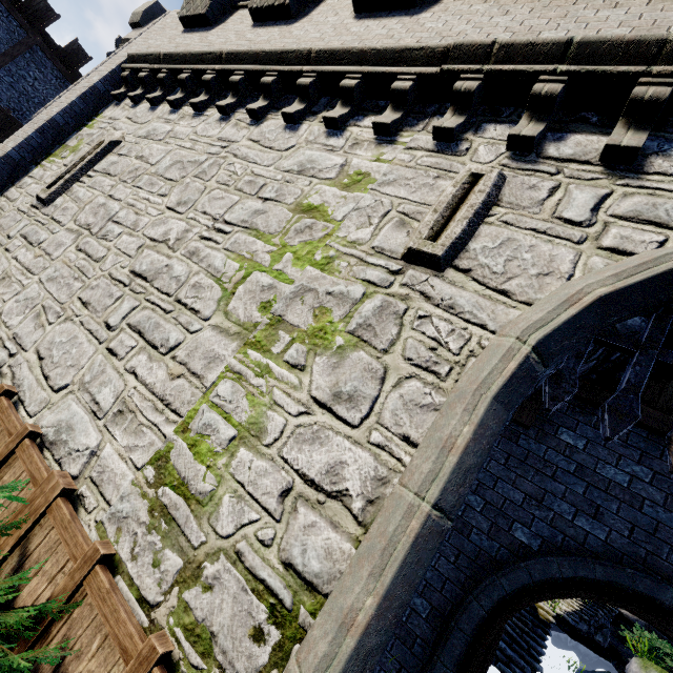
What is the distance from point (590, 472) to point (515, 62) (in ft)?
17.8

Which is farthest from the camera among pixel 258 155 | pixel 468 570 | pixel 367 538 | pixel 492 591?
pixel 258 155

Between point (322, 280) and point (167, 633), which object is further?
point (322, 280)

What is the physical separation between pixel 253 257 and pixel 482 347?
3168 mm

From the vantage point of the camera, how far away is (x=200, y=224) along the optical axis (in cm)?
542

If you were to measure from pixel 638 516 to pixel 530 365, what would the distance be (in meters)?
3.22

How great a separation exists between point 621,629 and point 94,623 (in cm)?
1845

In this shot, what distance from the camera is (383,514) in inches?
101

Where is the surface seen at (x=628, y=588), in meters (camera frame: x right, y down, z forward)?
(3.21, 2.77, 3.70)

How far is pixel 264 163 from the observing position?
5.74 meters

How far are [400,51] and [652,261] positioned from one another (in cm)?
478

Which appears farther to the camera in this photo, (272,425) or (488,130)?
(488,130)

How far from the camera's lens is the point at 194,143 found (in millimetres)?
6898

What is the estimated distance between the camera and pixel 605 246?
10.5 ft

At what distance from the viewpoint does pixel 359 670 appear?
7.04ft

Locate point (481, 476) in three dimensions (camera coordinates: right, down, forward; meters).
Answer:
(2.06, 2.00, 4.79)

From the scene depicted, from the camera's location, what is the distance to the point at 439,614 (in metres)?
4.21

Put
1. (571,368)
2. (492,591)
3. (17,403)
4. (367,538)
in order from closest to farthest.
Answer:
(367,538) → (571,368) → (492,591) → (17,403)

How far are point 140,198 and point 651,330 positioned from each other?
26.1 feet

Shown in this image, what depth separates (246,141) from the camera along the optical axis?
248 inches

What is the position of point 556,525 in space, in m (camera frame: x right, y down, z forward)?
(2.81, 2.41, 4.30)

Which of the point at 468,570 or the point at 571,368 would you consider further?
the point at 468,570

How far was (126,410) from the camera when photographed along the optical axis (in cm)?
399
